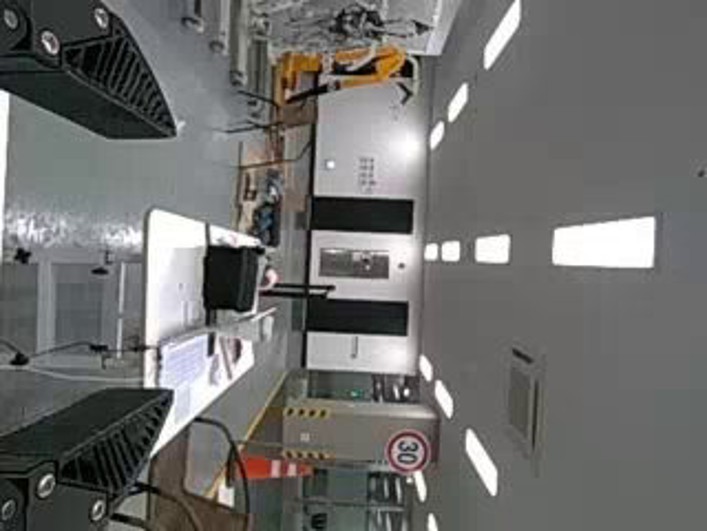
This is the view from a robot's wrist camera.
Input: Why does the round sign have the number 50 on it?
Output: It actually says 30, not 50.
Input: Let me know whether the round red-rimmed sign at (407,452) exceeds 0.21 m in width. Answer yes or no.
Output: yes
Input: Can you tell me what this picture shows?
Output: It's a sideways view of a large indoor workspace, with black gripper fingers at the edge, a white table holding a few items, a traffic cone, a round sign and bright ceiling lights.
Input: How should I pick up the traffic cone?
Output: Grip it near the top and lift.
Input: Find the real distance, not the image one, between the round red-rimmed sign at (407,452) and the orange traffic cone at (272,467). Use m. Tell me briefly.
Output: They're about 1.4 m apart.
